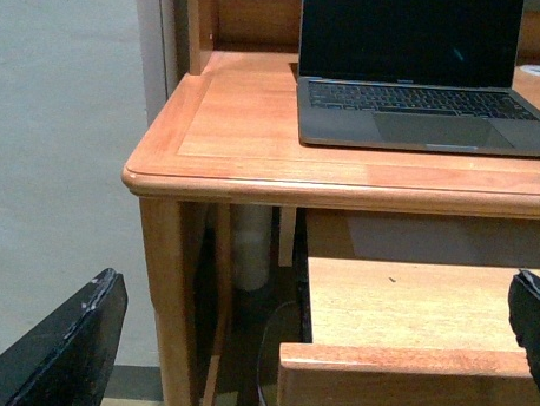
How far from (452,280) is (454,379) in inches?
4.36

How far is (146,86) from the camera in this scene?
672 mm

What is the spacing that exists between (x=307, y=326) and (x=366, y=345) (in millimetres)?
50

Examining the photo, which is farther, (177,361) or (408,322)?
(177,361)

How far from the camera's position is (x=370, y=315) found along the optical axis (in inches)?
13.82

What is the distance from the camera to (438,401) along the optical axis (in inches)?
12.00

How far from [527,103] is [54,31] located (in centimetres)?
62.1

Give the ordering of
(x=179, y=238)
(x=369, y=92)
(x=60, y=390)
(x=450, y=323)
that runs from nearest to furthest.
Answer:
(x=60, y=390) → (x=450, y=323) → (x=179, y=238) → (x=369, y=92)

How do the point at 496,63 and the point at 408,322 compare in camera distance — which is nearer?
the point at 408,322

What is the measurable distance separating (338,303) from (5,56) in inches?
22.79

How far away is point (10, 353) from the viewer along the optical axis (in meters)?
0.07

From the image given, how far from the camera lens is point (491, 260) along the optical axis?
411 millimetres

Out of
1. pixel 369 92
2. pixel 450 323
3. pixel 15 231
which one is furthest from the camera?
pixel 15 231

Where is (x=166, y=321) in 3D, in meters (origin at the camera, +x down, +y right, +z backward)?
(0.123, -0.107, -0.493)

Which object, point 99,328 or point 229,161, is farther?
point 229,161

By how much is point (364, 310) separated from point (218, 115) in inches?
10.67

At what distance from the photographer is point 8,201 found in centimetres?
77.2

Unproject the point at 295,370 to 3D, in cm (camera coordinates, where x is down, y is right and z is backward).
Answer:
(10.5, 1.6, -29.7)

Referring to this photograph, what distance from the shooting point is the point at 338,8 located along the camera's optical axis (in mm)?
607

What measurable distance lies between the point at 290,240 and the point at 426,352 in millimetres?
185

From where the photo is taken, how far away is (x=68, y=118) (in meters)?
0.69

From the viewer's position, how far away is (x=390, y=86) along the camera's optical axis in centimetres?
59.6

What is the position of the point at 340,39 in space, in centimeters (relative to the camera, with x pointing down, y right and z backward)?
(-21.9, 9.4, -62.2)
